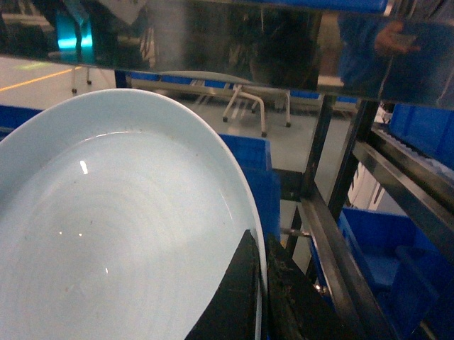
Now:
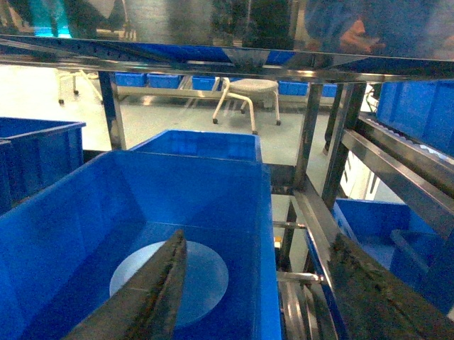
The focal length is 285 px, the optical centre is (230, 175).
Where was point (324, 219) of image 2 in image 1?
[329, 230]
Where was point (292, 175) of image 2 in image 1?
[300, 182]
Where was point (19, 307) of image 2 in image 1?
hidden
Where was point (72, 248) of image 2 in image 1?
hidden
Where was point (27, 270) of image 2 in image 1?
hidden
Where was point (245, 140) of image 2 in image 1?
[255, 145]
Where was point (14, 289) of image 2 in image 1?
hidden
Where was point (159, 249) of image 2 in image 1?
on the gripper
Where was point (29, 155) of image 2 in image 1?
hidden
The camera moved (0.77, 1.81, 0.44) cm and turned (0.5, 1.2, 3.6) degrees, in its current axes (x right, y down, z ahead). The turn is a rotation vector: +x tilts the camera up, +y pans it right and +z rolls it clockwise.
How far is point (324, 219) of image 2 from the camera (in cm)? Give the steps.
In image 1: (329, 230)
Lens distortion: small
With the camera's turn undone = (329, 230) rotated by (-0.5, -1.2, -3.6) degrees = (326, 226)
Disparity in y = 226 - 219 = 7 px, too small to triangulate
Depth by eye ≈ 73.5 cm
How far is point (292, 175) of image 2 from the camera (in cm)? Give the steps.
In image 1: (300, 182)
Lens distortion: small
With the camera's turn undone = (300, 182) rotated by (-0.5, -1.2, -3.6) degrees = (294, 180)
Disparity in y = 180 - 175 = 5 px, too small to triangulate
Depth by eye ≈ 102.6 cm
